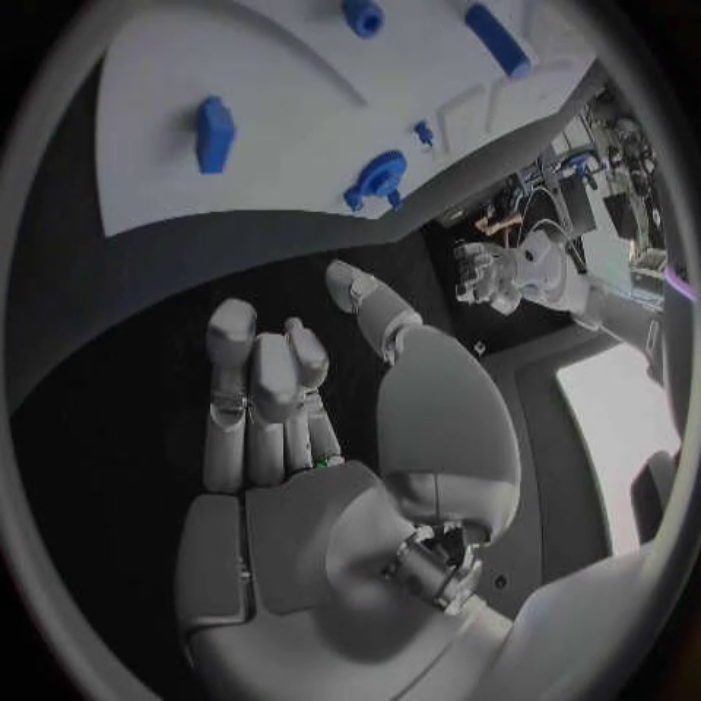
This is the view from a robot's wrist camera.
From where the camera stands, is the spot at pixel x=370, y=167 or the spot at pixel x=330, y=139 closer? The spot at pixel x=330, y=139.
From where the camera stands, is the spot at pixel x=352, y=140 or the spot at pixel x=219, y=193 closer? The spot at pixel x=219, y=193.
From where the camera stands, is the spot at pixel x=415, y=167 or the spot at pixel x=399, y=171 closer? The spot at pixel x=399, y=171.
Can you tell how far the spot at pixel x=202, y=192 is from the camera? 97mm.
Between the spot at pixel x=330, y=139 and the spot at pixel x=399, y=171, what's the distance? 98mm.
